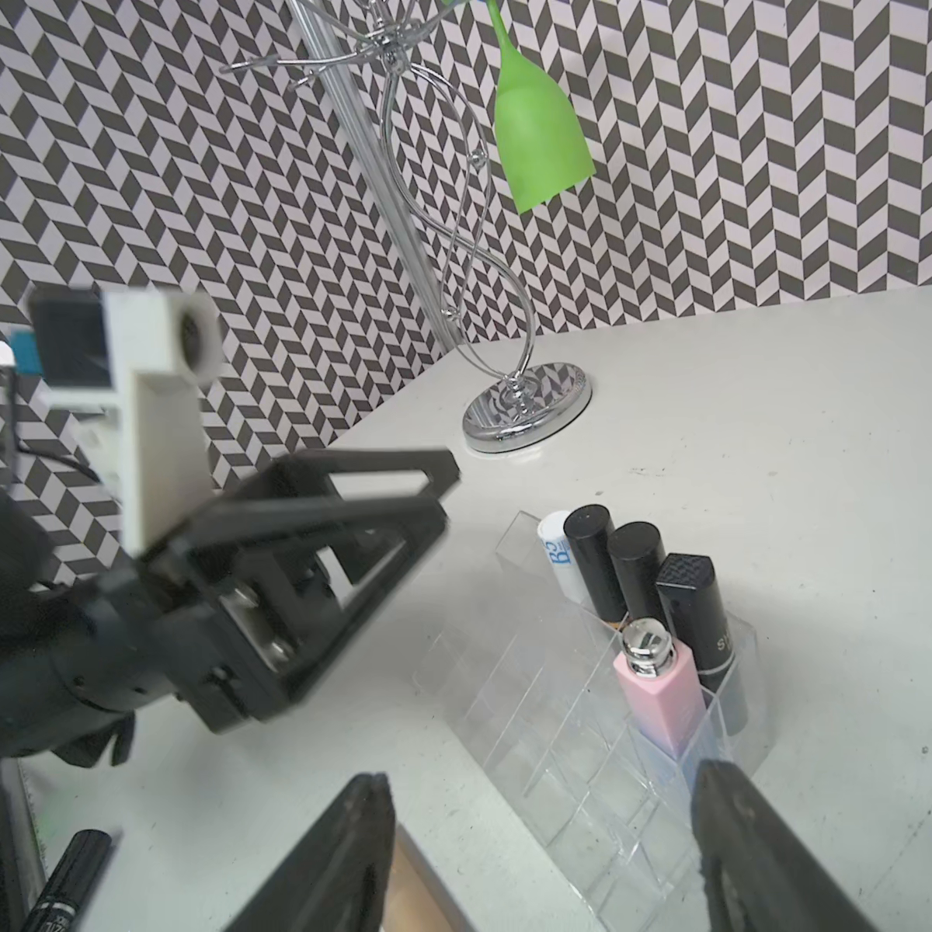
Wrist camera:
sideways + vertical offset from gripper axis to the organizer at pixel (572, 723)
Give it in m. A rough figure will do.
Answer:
right 0.03 m / down 0.13 m
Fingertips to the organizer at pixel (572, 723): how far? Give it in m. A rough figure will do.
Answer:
approx. 0.18 m
